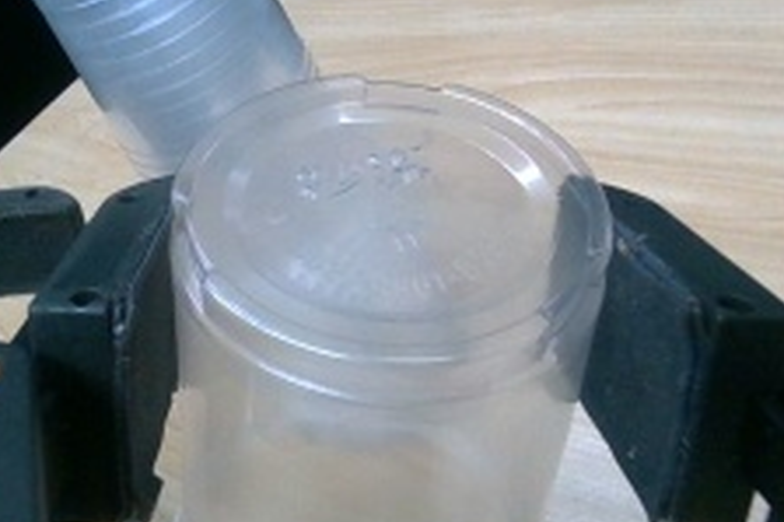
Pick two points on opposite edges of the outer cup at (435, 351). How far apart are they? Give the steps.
Real size ~ 4.5 cm
Edges: (178, 349), (584, 353)
Apparent size = sqrt((584 - 178)**2 + (353 - 349)**2) = 406 px
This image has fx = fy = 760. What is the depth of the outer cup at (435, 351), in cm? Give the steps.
Distance = focal length * real size / apparent size = 760 * 4.5 / 406 = 8.4 cm
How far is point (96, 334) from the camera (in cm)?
7.1
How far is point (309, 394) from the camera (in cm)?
7.6
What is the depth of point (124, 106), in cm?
18.5
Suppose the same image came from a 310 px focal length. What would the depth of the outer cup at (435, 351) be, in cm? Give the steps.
Distance = focal length * real size / apparent size = 310 * 4.5 / 406 = 3.4 cm
